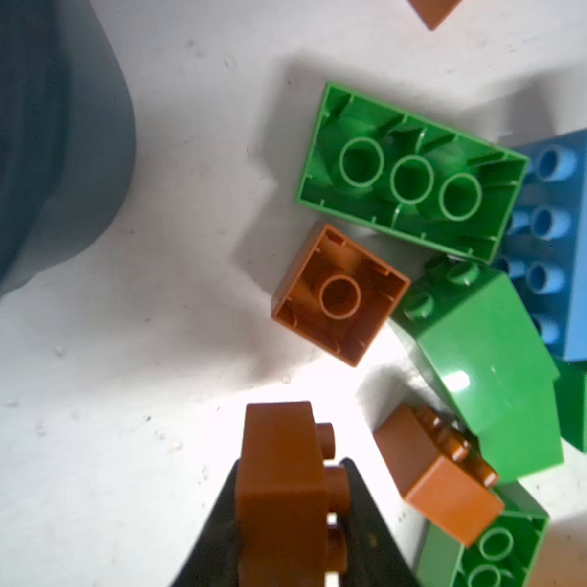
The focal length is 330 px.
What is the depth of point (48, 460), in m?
0.129
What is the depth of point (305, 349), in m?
0.128
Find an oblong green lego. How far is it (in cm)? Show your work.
Position in the image: (399, 174)
Edge pixels: (311, 141), (508, 215)
Size in the image = sqrt((508 - 311)^2 + (215 - 141)^2) = 210 px
Real size ≈ 6.5 cm
Distance = focal length * real size / size in the image = 330 * 6.5 / 210 = 10.2 cm
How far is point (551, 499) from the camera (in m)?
0.151
